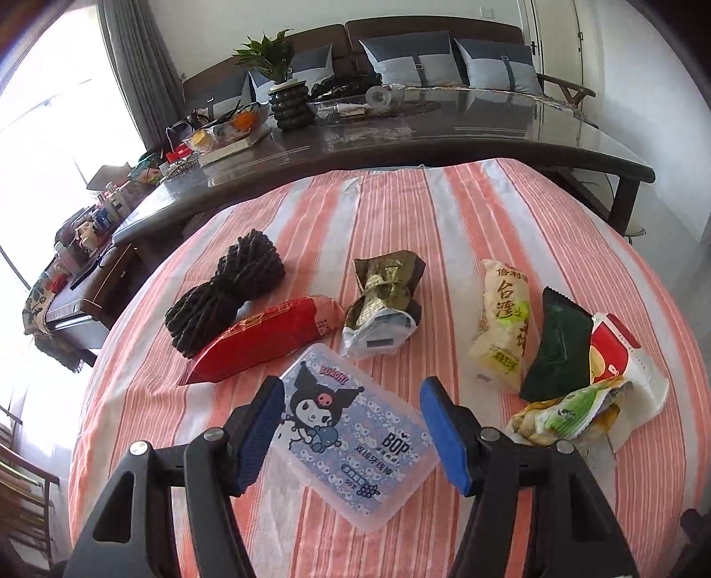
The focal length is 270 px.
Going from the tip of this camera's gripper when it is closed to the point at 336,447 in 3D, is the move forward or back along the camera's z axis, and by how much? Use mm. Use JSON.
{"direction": "back", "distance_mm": 19}

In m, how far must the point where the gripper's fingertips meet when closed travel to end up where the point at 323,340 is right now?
0.06

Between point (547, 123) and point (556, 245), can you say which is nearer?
point (556, 245)

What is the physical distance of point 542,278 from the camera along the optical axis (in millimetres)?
184

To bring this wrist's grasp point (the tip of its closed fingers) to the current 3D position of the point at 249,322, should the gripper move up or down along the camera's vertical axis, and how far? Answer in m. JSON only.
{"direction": "up", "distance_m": 0.025}

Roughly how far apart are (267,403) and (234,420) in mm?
15

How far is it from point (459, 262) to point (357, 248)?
0.09 m

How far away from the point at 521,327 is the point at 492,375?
1.38 inches

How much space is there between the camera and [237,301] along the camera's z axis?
0.21 metres

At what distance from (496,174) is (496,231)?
120 mm

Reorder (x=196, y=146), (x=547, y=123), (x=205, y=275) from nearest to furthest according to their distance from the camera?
(x=205, y=275), (x=547, y=123), (x=196, y=146)

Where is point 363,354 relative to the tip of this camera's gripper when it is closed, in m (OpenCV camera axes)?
(0.007, -0.009, 0.017)

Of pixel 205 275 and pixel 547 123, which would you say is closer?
pixel 205 275

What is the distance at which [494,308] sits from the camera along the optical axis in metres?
0.16

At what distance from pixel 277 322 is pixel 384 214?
0.17 meters

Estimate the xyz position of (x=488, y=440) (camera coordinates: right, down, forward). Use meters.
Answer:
(0.042, 0.041, 0.068)

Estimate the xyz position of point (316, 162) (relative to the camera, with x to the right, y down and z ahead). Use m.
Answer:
(-0.053, -0.221, 0.374)

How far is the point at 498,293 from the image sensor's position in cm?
16.3

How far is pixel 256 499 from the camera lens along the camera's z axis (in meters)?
0.12

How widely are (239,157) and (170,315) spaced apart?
1.622ft

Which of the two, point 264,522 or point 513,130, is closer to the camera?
point 264,522

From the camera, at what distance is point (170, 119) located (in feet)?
4.56

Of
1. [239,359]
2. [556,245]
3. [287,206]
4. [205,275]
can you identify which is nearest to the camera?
[239,359]

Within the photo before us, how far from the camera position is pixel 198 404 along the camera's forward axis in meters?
0.17

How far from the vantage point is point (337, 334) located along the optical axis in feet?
0.62

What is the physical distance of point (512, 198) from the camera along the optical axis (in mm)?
250

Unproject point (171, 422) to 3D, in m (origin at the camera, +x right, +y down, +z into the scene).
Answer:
(-0.140, 0.090, 0.166)
